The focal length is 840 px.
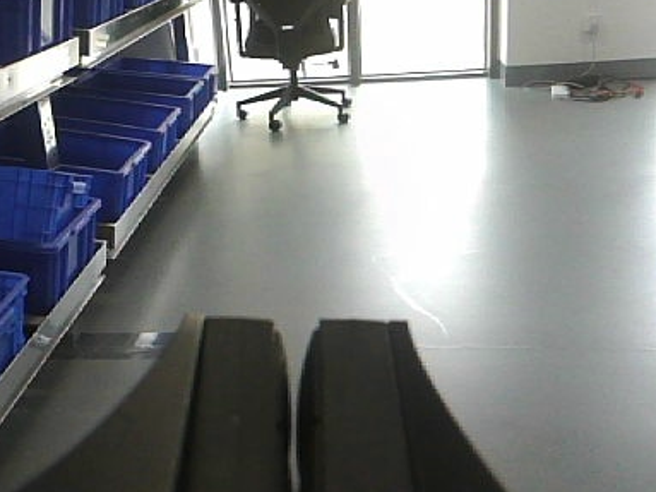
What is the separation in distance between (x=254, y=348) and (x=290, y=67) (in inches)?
160.37

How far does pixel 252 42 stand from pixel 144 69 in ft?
2.05

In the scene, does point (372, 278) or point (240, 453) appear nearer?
point (240, 453)

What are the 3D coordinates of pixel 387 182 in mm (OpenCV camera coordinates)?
(231, -245, 3261)

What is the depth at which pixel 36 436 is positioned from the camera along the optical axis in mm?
1770

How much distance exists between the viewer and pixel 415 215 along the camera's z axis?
2.92m

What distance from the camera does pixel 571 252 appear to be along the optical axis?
2560 mm

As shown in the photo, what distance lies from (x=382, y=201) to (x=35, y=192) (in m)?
1.55

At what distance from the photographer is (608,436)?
5.644 feet

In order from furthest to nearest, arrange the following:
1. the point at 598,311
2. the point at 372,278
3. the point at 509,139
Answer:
the point at 509,139
the point at 372,278
the point at 598,311

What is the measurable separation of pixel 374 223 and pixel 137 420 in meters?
2.78

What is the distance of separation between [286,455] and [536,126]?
158.03 inches

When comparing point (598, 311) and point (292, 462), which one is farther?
point (598, 311)

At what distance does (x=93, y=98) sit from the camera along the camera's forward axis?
2995 mm

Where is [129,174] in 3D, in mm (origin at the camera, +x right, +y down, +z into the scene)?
(-556, -202, 2337)

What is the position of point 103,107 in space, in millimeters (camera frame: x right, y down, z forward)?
(-805, -499, 2975)

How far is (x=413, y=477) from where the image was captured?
0.279 feet

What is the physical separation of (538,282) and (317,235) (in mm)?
735

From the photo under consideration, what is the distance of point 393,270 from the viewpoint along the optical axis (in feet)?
8.15

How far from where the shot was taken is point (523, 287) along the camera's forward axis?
7.719 feet

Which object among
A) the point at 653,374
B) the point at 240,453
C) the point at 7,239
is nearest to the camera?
the point at 240,453

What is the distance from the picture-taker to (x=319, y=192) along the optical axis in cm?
318.3

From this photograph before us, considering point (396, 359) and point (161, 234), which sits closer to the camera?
point (396, 359)
